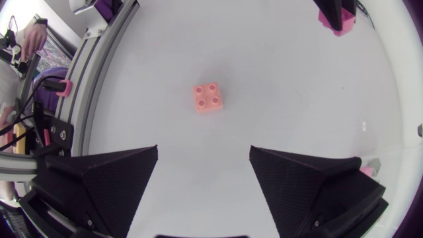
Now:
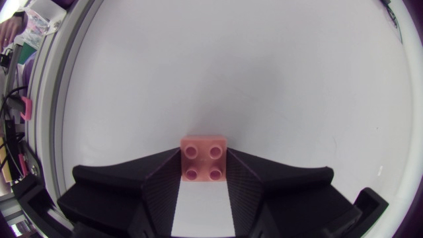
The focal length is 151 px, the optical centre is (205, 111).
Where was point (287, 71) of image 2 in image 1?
[250, 53]
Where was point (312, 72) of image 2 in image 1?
[269, 52]
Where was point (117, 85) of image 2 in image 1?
[149, 69]
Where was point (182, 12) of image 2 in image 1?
[186, 29]
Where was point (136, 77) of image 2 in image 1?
[162, 63]
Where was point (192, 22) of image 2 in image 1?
[193, 34]
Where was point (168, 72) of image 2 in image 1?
[181, 60]
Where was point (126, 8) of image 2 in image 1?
[150, 27]
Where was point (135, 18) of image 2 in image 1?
[157, 33]
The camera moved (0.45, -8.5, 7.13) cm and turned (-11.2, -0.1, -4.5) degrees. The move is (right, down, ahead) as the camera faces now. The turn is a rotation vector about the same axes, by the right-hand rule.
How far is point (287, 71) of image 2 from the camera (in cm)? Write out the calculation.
Match in image 1: (250, 53)
Lens distortion: too large to triangulate
Estimated depth: about 11.7 cm
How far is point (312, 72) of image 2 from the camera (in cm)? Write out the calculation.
Match in image 1: (269, 52)
Lens distortion: too large to triangulate
Estimated depth: about 11.5 cm
